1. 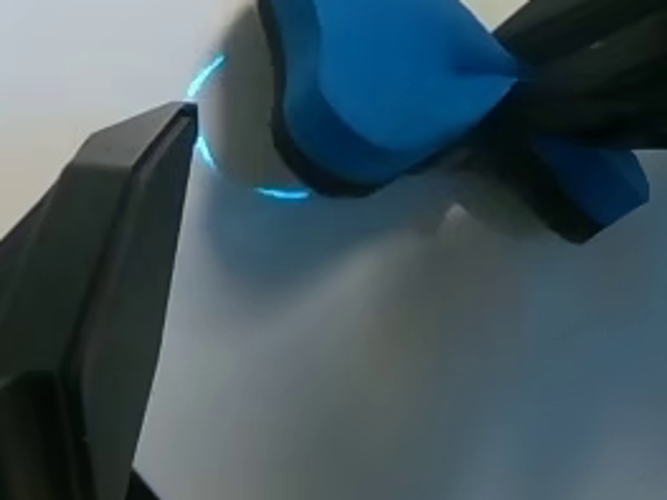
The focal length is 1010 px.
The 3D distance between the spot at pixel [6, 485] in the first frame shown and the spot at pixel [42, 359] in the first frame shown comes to 0.011m.
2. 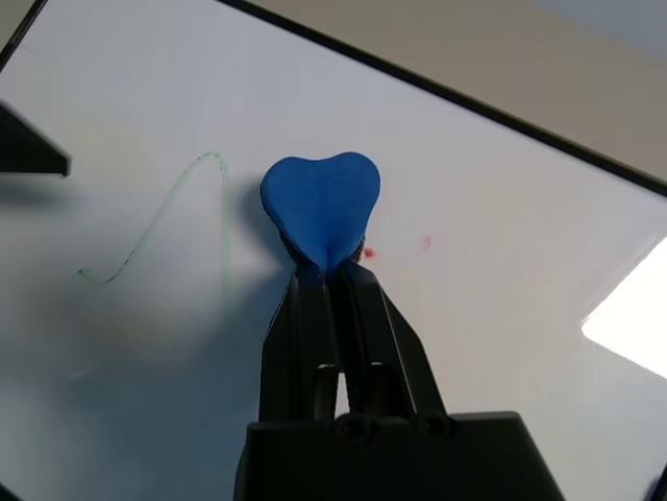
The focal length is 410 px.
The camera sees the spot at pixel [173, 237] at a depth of 0.183m.
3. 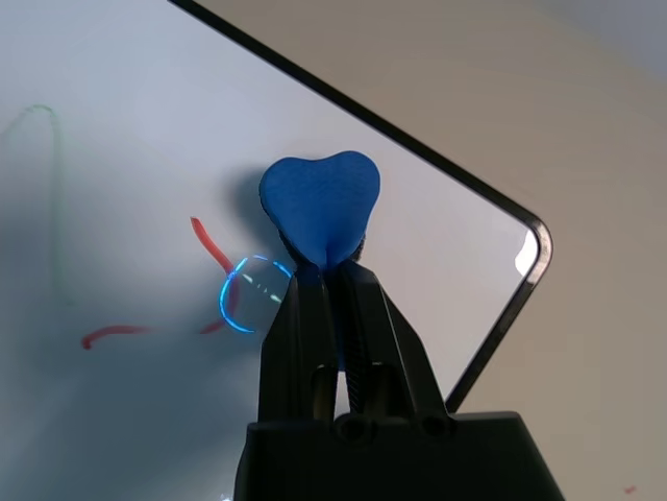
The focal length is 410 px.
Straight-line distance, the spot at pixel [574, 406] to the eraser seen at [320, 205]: 0.168m.
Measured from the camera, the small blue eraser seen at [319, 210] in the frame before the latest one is 0.136m away.
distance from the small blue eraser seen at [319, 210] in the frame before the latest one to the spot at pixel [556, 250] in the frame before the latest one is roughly 0.110m
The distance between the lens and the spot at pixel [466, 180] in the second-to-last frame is 0.183m.
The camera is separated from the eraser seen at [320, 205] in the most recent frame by 0.134m.
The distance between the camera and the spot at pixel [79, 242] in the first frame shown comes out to 0.093m.
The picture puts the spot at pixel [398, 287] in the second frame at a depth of 0.174m.
